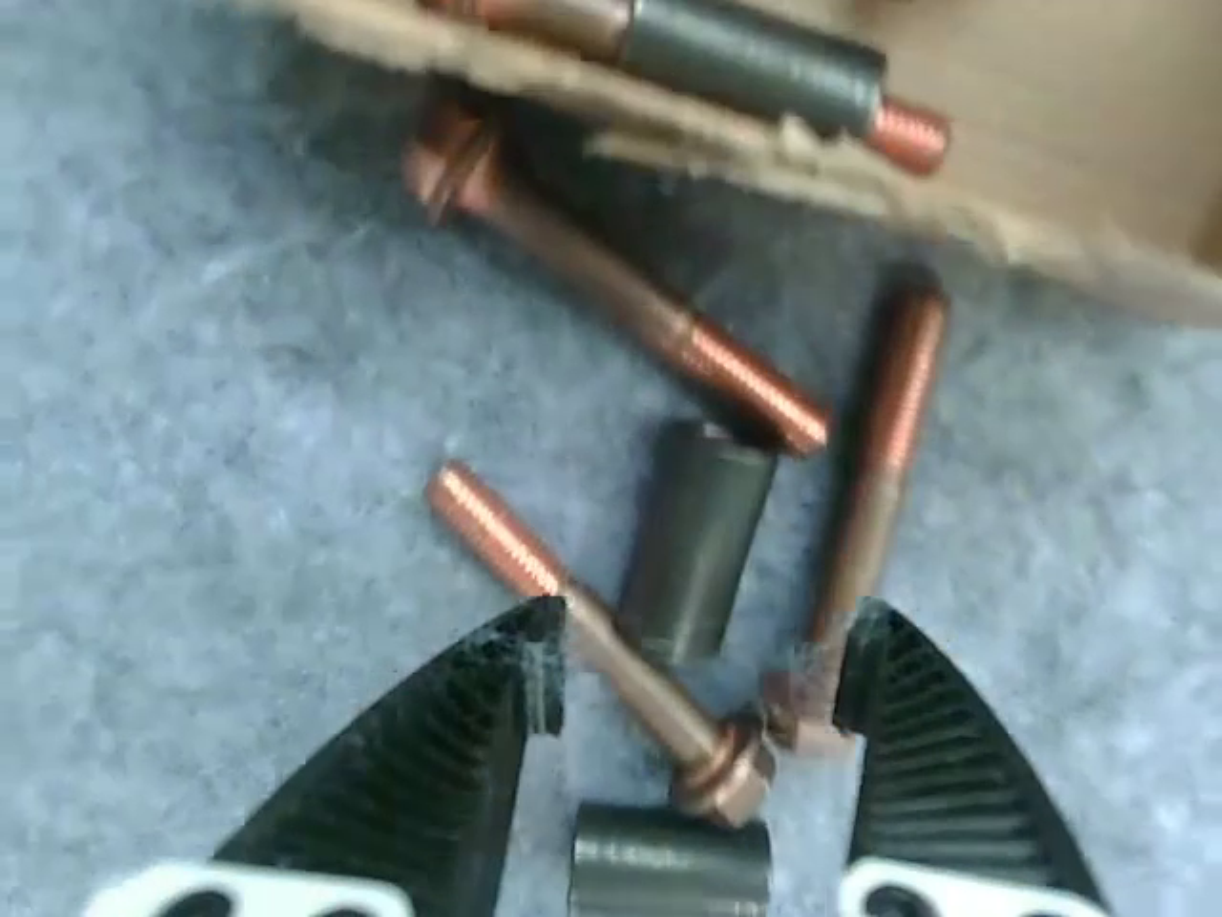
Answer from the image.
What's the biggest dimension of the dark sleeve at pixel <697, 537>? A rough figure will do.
It comes to about 0.04 meters.
